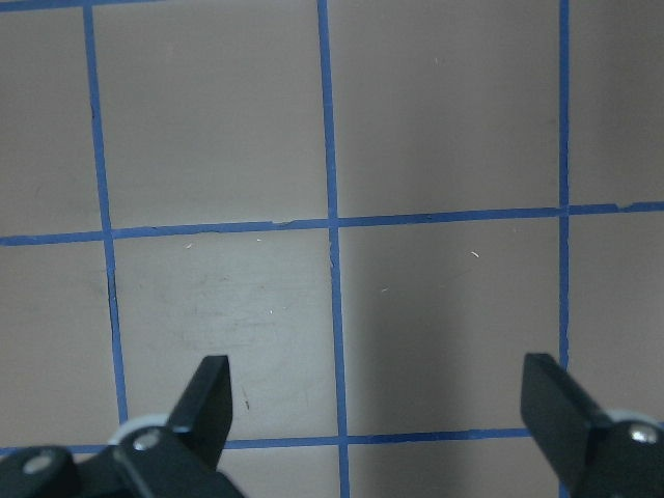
Distance of point [287, 34] from the lens?
1) 0.494 m
2) 0.232 m
1)
In this picture, how far from the camera is point [71, 271]?
1) 0.510 m
2) 0.118 m
3) 0.057 m
4) 0.246 m
1)
How far from the camera would you say point [562, 393] is?
1) 0.058 m
2) 0.113 m
2)
